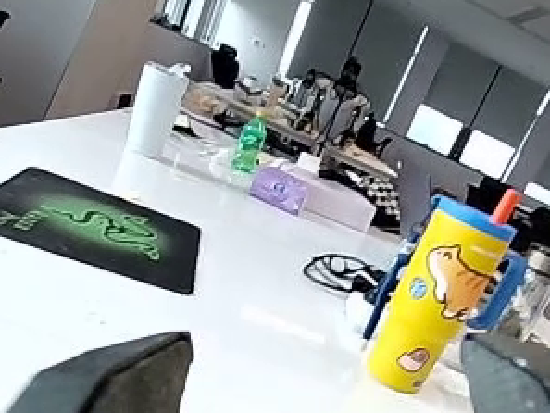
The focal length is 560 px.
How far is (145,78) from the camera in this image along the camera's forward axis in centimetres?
112.6

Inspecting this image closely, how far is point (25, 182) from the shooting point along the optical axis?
0.715 metres

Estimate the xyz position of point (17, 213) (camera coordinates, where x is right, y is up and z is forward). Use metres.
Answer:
(-0.265, -0.011, 0.613)

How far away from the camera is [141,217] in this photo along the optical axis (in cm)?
76.0

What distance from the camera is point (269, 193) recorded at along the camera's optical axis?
1166 millimetres

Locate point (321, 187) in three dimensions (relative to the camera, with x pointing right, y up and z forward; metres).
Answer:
(0.103, 0.038, 1.256)

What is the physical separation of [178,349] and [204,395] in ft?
1.133

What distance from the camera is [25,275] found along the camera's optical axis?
1.621ft

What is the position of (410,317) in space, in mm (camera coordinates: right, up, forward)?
(135, -110, 541)

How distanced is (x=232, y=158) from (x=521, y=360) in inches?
47.07

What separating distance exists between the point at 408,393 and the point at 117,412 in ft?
1.779

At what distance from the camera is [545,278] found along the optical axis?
0.766m

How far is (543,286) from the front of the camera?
2.519ft

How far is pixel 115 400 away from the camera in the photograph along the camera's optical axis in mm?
70

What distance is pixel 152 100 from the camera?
1.124m
